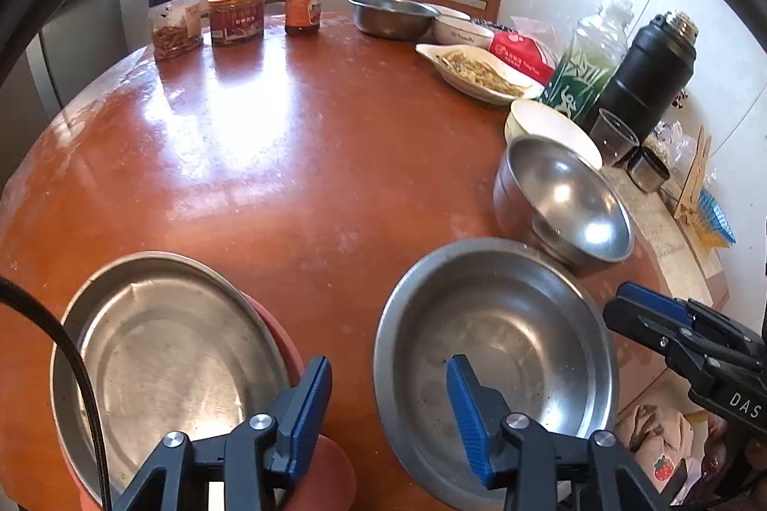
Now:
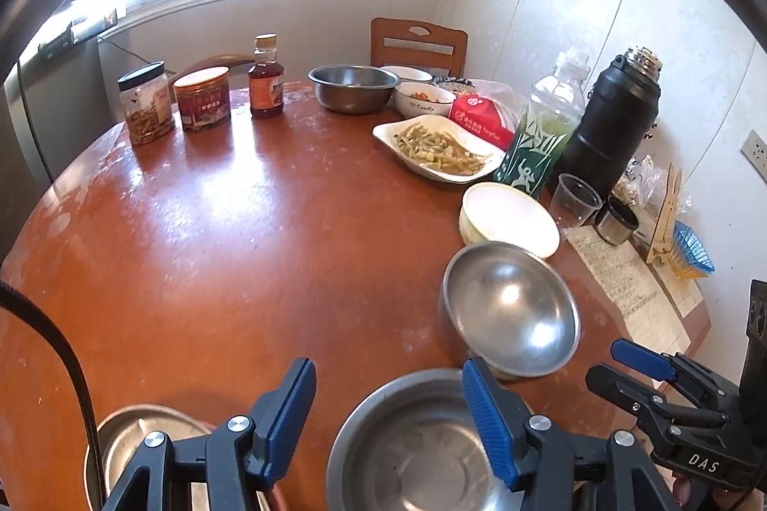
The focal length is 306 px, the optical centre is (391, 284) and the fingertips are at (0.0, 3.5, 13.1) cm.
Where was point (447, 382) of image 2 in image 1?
[503, 256]
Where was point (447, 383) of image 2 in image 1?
[504, 257]
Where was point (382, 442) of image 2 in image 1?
[429, 328]
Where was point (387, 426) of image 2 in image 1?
[435, 310]
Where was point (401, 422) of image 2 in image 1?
[451, 304]
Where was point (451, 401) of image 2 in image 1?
[505, 281]
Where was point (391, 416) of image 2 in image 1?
[439, 297]
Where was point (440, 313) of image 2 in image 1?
[498, 190]
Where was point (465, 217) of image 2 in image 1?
[514, 122]
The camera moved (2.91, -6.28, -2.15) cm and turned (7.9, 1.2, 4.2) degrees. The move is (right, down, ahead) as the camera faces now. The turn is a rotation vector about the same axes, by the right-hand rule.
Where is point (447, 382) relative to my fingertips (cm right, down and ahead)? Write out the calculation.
Same point in image 1: (503, 256)
Lens distortion: too large to triangulate
Depth by eye: about 19.2 cm
Right of the camera: about 3.6 cm
Down from the camera: about 6.5 cm
Offset = (right, down, depth) - fingertips = (3.6, 6.5, 19.2) - (0.0, 3.5, 13.1) = (3.6, 3.0, 6.1) cm
Is that point where the fingertips would close? no
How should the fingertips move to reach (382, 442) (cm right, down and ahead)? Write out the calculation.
Same point in image 1: (429, 328)
Lens distortion: too large to triangulate
Depth by eye: about 19.0 cm
Right of the camera: about -0.7 cm
Down from the camera: about 10.9 cm
Offset = (right, down, depth) - fingertips = (-0.7, 10.9, 19.0) - (0.0, 3.5, 13.1) = (-0.7, 7.4, 5.9) cm
Is that point where the fingertips would close? no
